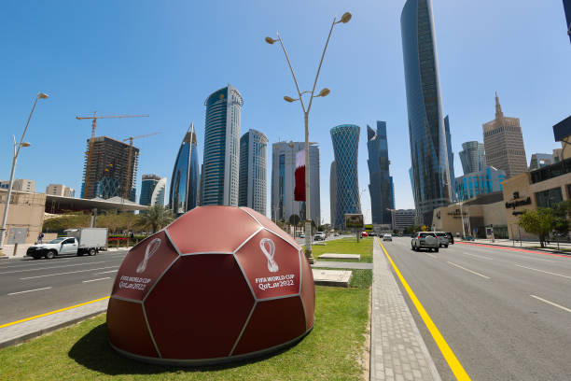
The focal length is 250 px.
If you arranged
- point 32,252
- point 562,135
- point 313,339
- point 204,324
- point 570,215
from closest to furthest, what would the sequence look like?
point 204,324 → point 313,339 → point 32,252 → point 570,215 → point 562,135

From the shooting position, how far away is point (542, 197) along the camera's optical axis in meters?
47.0

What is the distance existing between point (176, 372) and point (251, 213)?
8.92 feet

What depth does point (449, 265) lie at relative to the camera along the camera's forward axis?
563 inches

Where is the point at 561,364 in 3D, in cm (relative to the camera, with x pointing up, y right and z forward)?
(-245, 388, 355)

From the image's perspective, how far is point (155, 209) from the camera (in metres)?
45.7

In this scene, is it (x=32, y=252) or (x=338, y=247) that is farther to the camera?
(x=338, y=247)

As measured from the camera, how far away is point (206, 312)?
3.30 metres

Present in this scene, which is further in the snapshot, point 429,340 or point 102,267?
point 102,267

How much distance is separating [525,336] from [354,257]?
41.4 ft

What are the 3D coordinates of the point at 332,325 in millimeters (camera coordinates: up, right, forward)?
(-2622, 916, 4910)

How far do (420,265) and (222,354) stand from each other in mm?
14244

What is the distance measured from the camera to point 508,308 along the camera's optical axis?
623 cm

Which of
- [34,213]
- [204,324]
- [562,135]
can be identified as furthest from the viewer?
[562,135]

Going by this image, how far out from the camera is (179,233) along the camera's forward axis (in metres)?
4.09

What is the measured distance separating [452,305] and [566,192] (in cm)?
5365

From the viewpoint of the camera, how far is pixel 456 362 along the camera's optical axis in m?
3.63

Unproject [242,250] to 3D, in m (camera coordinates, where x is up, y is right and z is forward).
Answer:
(-0.92, -0.66, 3.85)

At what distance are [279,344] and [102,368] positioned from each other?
237cm

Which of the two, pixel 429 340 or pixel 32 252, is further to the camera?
pixel 32 252

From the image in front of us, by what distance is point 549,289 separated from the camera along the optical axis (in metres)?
8.31

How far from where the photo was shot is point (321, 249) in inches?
1024

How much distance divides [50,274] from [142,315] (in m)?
13.9
